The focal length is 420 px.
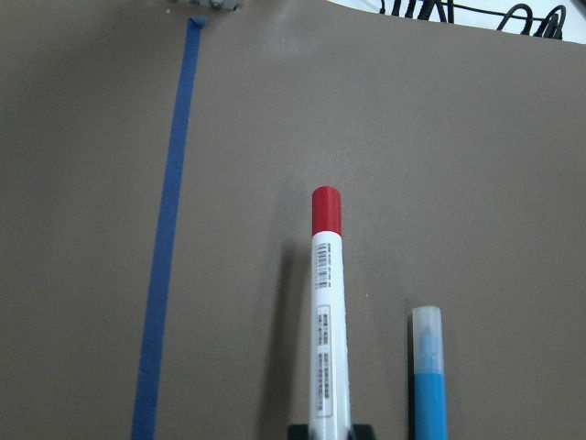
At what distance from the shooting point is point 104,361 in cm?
20.2

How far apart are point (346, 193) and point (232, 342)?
0.12m

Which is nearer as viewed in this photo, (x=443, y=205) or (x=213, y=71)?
(x=443, y=205)

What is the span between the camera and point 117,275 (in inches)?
8.77

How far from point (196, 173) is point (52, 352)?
0.12m

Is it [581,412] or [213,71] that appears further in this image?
[213,71]

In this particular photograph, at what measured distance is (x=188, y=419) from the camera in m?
0.20

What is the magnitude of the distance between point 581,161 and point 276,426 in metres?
0.30

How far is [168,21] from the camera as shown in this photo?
1.040 feet

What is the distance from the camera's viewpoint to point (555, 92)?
1.180ft

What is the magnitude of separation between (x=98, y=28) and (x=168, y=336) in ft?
0.75

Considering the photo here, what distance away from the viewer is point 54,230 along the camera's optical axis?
22.8 centimetres

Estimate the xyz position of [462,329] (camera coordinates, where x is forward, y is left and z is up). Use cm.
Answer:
(24.2, -9.7, -6.4)

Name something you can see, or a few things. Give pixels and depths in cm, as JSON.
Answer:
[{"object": "blue pen", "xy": [430, 386], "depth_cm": 21.1}]

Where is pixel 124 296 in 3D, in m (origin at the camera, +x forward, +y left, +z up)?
(0.218, 0.087, -0.040)

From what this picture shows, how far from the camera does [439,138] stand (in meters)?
0.31

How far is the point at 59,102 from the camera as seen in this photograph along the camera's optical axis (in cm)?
26.8

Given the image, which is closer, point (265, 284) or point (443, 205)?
point (265, 284)
